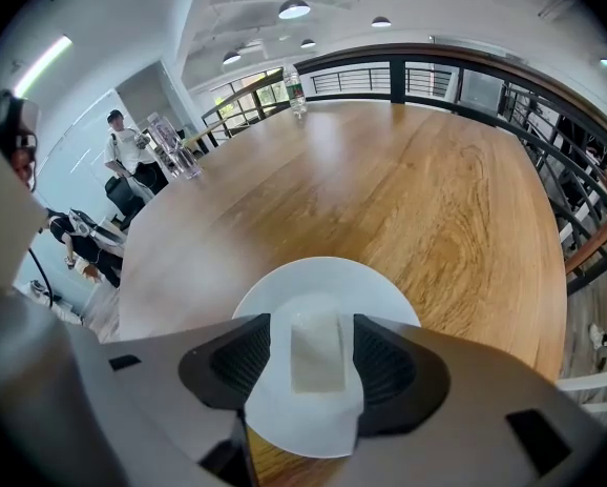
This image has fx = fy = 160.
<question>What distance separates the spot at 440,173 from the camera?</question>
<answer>Approx. 6.9 in</answer>
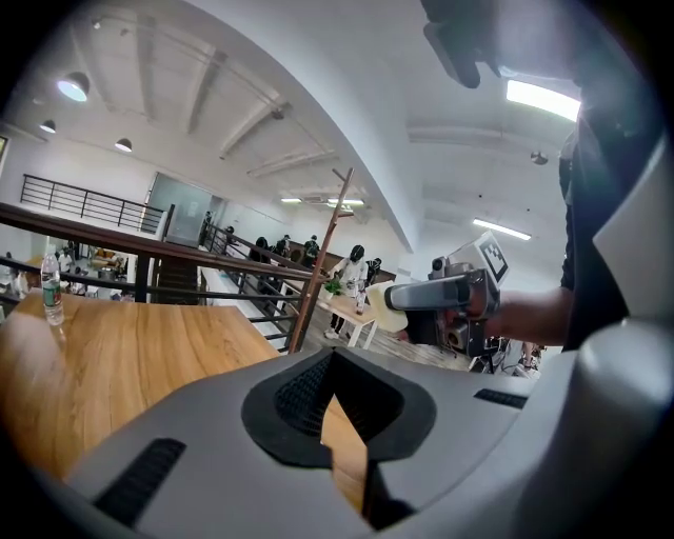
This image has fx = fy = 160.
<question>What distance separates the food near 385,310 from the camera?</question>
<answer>Approx. 6.5 in</answer>
